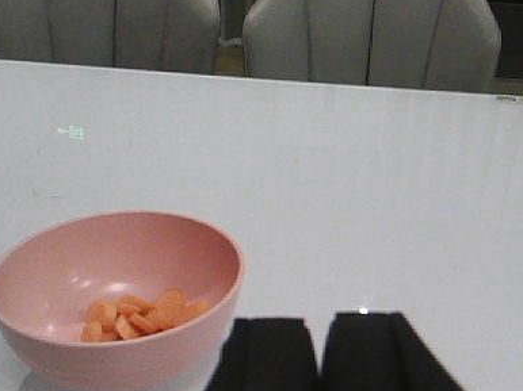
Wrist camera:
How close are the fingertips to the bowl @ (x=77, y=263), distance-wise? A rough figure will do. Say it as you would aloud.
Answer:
Thirteen inches
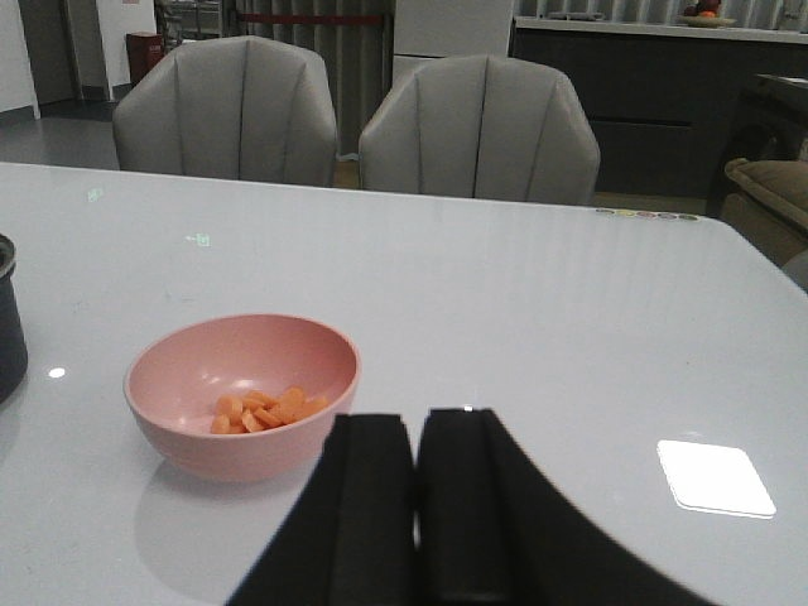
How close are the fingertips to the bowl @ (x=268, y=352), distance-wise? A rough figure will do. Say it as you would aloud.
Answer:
Thirteen inches
